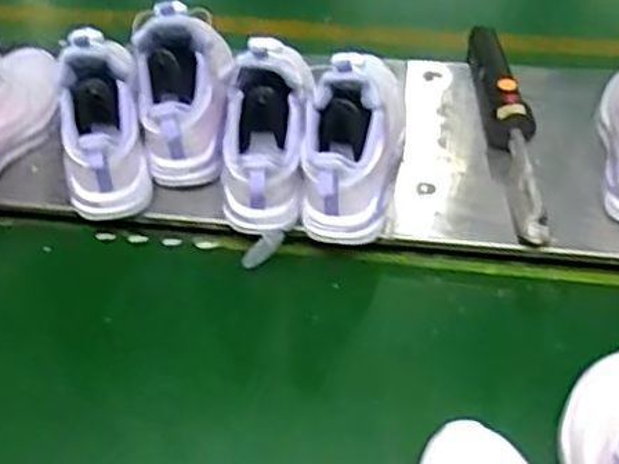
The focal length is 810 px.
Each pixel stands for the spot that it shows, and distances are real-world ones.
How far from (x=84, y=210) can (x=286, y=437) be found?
0.885 feet

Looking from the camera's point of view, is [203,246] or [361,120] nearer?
[361,120]

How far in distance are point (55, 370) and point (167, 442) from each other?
11.5 cm

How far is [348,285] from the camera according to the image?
28.12 inches

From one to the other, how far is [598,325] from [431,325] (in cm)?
13.8

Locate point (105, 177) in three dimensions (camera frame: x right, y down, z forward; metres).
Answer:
(-0.177, -0.047, 0.693)

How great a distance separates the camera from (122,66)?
0.700 m

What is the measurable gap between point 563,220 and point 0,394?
1.635 ft

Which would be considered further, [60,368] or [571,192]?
[571,192]

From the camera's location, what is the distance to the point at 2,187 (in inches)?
30.05

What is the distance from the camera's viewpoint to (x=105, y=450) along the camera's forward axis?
0.620 metres

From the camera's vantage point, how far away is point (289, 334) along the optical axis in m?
0.686

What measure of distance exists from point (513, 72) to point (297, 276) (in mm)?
297

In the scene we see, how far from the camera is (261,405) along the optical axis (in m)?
0.648

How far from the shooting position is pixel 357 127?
674 mm

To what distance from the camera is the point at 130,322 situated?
27.42 inches

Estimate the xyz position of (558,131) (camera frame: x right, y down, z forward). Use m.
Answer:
(0.235, -0.095, 0.777)

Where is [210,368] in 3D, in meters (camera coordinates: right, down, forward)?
(-0.082, 0.113, 0.667)

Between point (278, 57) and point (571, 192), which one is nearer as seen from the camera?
point (278, 57)

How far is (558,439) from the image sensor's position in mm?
618

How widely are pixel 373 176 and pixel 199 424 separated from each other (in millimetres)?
247
